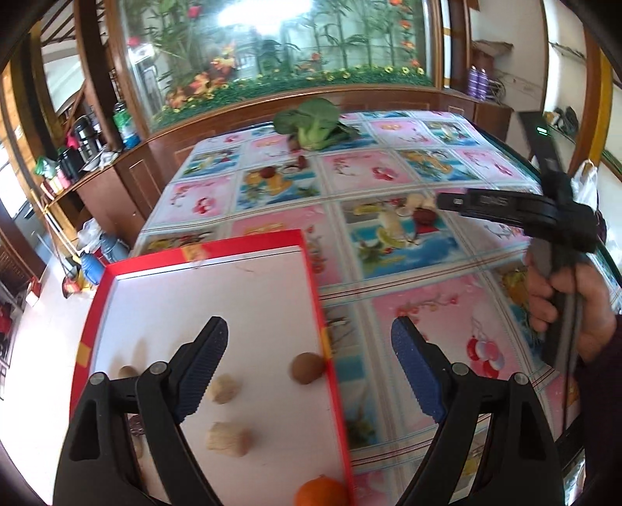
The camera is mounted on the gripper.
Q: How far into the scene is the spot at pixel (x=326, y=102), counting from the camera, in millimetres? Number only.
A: 392
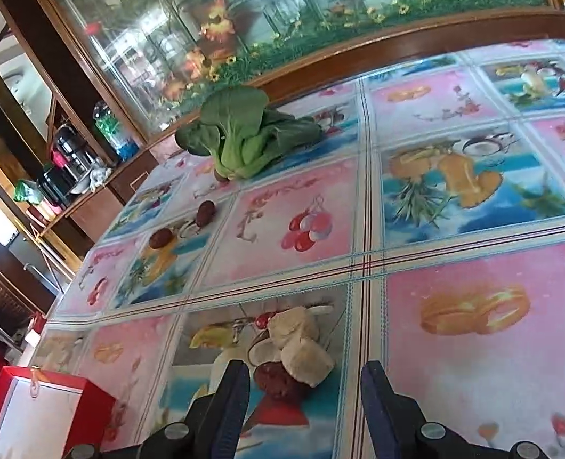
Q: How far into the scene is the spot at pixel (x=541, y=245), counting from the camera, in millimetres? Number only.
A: 134
